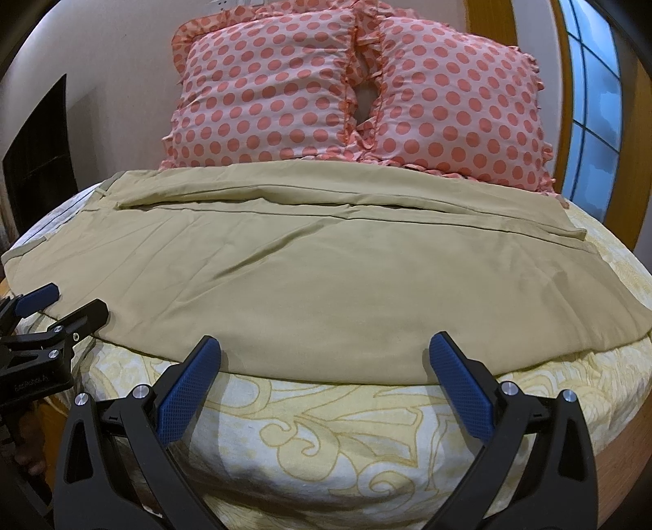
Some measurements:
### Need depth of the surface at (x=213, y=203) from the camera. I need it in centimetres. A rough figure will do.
I'd estimate 27 centimetres.

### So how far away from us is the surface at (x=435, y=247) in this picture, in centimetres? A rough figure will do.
Its depth is about 19 centimetres.

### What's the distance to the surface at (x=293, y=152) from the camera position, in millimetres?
The depth is 441 millimetres.

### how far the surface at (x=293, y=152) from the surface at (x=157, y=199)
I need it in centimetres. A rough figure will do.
Best guess: 26 centimetres.

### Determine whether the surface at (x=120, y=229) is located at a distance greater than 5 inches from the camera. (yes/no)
yes

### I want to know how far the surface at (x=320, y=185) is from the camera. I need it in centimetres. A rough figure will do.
About 27 centimetres from the camera.

